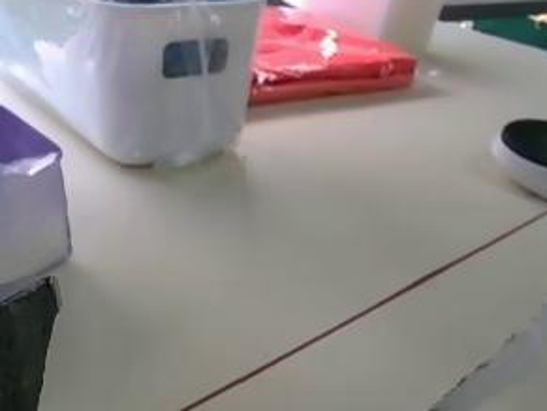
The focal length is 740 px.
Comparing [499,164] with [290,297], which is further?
[499,164]

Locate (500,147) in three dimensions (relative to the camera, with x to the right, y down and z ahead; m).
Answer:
(0.121, -0.031, 0.402)

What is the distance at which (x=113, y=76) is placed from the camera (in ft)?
1.081

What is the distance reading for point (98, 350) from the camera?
23.0 centimetres

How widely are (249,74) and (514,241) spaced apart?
147 millimetres

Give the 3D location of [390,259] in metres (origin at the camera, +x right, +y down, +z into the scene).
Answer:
(0.047, 0.023, 0.302)

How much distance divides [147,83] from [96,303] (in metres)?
0.118

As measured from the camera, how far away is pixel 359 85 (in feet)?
1.687

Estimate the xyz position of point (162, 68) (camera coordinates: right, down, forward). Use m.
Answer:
(-0.049, -0.060, 0.330)

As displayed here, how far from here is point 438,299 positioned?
0.277m

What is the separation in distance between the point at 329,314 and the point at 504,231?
0.395ft

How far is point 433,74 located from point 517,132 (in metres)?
0.191

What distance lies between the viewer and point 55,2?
13.62 inches

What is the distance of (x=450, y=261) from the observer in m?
0.307

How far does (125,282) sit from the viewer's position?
26.5cm

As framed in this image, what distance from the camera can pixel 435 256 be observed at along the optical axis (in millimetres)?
311

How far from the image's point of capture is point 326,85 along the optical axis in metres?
0.496

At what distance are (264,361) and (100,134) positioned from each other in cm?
16.4

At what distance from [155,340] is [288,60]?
30.3 cm

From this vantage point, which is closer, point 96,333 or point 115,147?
point 96,333

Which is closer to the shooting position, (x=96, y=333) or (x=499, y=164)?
(x=96, y=333)
